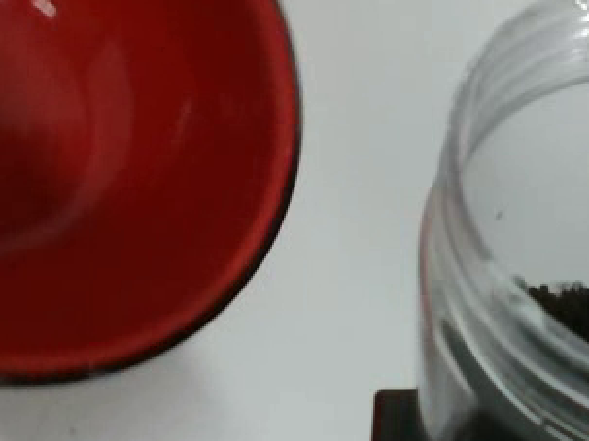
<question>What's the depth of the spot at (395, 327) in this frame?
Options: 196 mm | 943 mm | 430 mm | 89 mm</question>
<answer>430 mm</answer>
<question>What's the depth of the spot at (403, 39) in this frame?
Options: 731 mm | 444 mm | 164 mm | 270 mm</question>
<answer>444 mm</answer>
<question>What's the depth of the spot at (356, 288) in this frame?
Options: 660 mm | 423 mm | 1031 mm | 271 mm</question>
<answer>423 mm</answer>
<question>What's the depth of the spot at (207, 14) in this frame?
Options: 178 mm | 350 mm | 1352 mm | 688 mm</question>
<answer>350 mm</answer>
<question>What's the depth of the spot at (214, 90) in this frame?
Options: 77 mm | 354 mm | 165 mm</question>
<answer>354 mm</answer>
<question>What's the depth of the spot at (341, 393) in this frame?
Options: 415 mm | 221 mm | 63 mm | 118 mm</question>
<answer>415 mm</answer>
